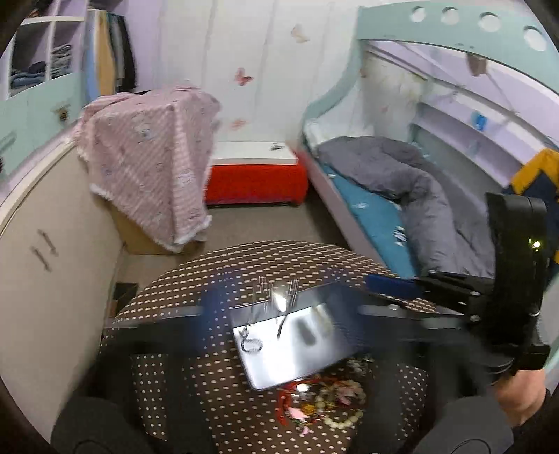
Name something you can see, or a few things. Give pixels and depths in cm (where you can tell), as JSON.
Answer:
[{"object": "dotted table", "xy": [196, 384], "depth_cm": 17.8}, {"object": "grey box", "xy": [307, 363], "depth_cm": 16.8}, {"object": "silver chain", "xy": [252, 344]}]

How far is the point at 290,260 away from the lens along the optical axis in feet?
1.141

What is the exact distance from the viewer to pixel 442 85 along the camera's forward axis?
1.272 meters

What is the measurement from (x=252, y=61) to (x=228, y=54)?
173 mm

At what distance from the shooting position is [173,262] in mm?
1073

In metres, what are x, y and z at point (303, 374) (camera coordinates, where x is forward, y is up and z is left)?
(0.159, -0.146, -0.021)

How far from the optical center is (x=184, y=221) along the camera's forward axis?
83.9 cm

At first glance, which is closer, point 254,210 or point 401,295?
point 401,295

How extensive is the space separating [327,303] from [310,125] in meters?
1.479

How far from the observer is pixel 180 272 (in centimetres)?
29.4

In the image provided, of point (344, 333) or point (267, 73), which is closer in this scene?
point (344, 333)

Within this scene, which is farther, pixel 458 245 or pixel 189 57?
pixel 189 57

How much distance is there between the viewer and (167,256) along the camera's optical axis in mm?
1090

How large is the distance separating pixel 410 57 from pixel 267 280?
2031 mm

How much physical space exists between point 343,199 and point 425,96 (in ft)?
5.026

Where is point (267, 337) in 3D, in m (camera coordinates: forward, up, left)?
(0.186, -0.118, 0.013)

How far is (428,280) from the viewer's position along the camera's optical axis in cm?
15.0

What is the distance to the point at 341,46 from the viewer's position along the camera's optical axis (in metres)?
1.167
